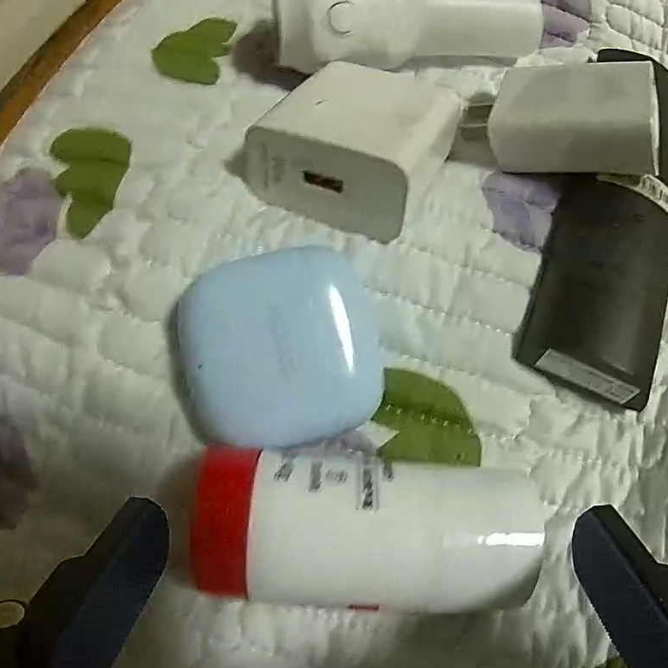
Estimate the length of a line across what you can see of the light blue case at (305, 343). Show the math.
Real span ≈ 5.4 cm
Opposite edges: (175, 369), (379, 330)
Span in the image = sqrt((379 - 175)^2 + (369 - 330)^2) = 208 px
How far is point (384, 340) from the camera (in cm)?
14.4
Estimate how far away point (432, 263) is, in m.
0.149
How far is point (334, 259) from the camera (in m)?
0.131
